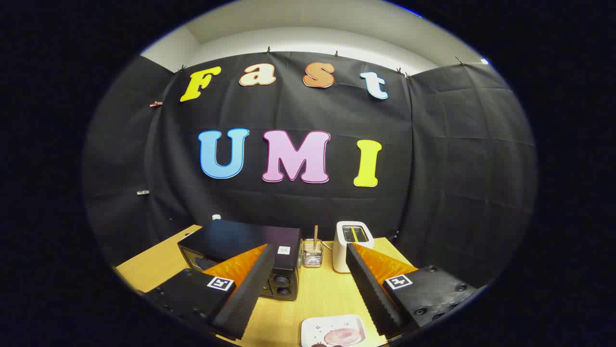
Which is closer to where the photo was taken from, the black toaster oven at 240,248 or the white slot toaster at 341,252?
black toaster oven
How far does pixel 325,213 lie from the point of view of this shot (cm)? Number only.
87.9
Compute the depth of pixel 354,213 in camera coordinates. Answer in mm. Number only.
904
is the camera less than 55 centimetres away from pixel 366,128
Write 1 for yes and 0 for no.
0
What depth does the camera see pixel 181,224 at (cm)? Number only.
74.3
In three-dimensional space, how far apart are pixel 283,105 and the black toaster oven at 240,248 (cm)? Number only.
81.7
